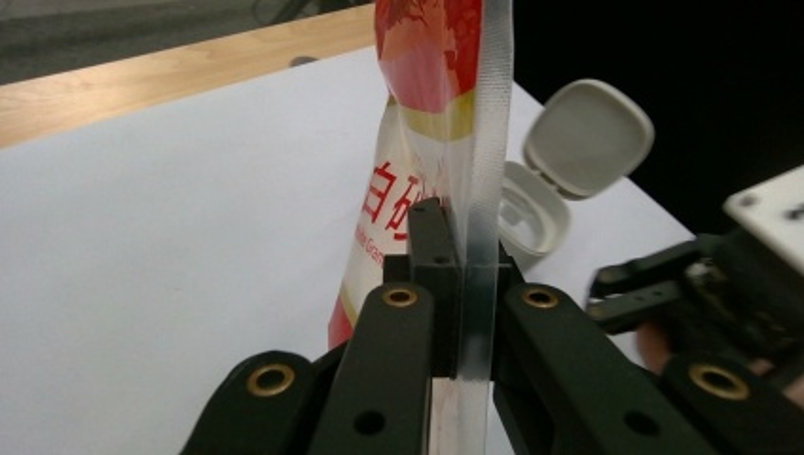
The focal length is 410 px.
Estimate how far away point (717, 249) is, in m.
0.178
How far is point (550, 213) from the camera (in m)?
0.318
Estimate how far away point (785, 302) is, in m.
0.159
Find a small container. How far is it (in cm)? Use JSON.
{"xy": [590, 135], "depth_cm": 29.0}
